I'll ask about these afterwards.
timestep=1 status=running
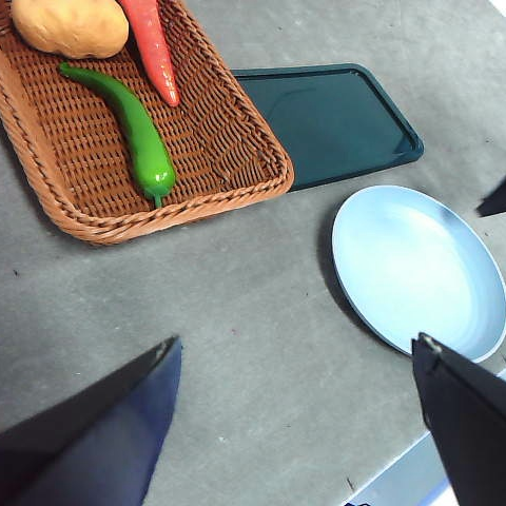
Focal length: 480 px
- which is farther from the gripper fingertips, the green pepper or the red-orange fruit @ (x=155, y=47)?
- the red-orange fruit
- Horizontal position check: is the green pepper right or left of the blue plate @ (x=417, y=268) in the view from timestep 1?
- left
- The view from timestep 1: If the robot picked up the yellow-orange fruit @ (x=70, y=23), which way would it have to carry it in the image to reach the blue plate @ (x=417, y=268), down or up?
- down
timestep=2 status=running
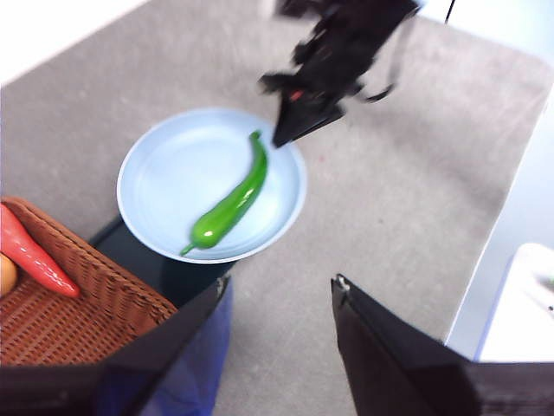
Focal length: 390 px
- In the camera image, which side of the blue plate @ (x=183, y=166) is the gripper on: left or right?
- right
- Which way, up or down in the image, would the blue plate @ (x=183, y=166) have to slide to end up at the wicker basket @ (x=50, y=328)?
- down
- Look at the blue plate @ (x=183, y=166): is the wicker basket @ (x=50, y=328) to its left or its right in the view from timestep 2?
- left
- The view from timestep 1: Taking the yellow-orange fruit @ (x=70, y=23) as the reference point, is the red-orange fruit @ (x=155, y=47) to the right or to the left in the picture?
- right
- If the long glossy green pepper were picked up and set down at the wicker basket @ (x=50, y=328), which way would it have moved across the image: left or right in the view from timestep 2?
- left
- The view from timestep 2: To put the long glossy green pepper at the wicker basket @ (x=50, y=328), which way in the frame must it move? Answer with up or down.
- down
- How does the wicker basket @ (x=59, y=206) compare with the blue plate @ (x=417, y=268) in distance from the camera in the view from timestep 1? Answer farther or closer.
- closer
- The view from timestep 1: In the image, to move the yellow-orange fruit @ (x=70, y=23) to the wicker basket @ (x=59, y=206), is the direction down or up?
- down
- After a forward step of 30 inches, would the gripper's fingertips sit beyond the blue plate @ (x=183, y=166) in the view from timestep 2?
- yes
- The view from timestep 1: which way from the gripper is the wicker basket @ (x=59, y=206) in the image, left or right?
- left
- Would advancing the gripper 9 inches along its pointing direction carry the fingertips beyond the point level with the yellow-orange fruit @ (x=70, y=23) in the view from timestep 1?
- no
